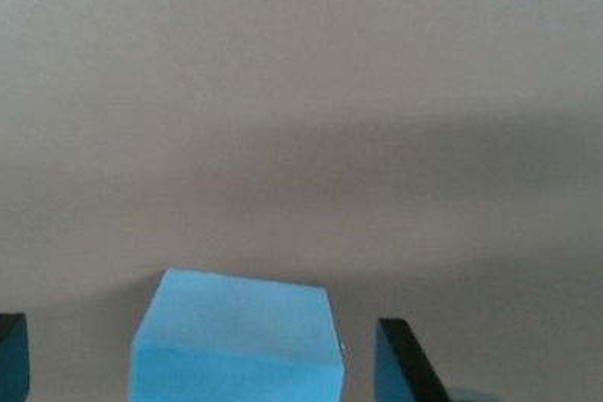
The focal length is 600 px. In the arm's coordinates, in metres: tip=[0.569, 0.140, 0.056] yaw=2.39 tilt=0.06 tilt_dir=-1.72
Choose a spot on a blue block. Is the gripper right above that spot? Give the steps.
Blue block: pixel (236, 375)
Spot straight below the gripper: (208, 327)
Error right in the picture ~ 0.008 m
Error up in the picture ~ -0.009 m
Picture right, in the arm's axes = (cos(yaw), sin(yaw)) = (cos(2.39), sin(2.39)) = (-0.731, 0.683)
Picture up, in the arm's axes = (-sin(yaw), cos(yaw)) = (-0.683, -0.731)
Move = error right * picture right + error up * picture up = 0.008 * (-0.731, 0.683) + (-0.009) * (-0.683, -0.731) = (0.000, 0.012) m
New position = tip + move = (0.569, 0.140) + (0.000, 0.012) = (0.569, 0.152) m
Length of the move = sqrt(0.000**2 + 0.012**2) = 0.012 m
Lined up (within 0.02 m)? 0.012 < 0.02, so yes
